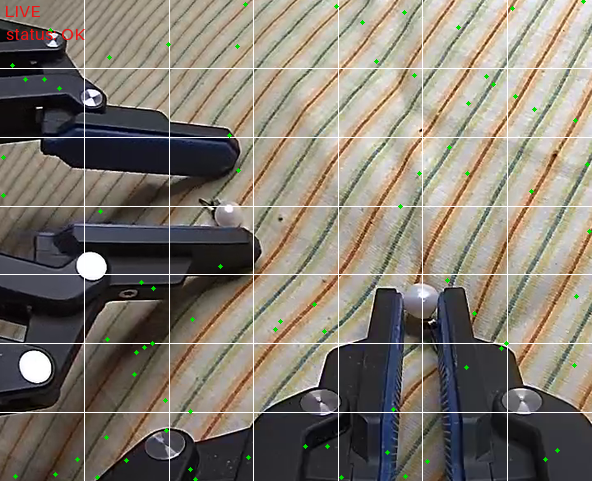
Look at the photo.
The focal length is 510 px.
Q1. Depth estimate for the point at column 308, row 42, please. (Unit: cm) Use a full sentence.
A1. The camera sees the point at column 308, row 42 at a depth of 16.6 centimeters.

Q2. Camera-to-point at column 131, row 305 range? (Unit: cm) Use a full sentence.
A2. The image puts the point at column 131, row 305 at a depth of 15.2 centimeters.

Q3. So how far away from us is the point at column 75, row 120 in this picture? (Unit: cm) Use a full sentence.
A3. The distance between the camera and the point at column 75, row 120 comes out to 13.0 centimeters.

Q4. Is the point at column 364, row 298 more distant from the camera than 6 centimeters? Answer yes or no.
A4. Yes

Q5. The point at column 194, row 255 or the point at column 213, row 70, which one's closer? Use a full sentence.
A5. Of the point at column 213, row 70 and the point at column 194, row 255, the camera is closer to the point at column 194, row 255.

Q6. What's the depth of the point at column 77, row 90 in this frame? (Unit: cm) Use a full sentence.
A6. The distance between the lens and the point at column 77, row 90 is 13.4 centimeters.

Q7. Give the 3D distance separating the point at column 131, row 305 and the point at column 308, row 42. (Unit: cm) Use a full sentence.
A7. The point at column 308, row 42 lies at a distance from the point at column 131, row 305 of about 10.5 centimeters.

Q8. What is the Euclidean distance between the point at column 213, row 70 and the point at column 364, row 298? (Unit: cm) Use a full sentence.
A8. The direct distance between the point at column 213, row 70 and the point at column 364, row 298 works out to 10.2 centimeters.

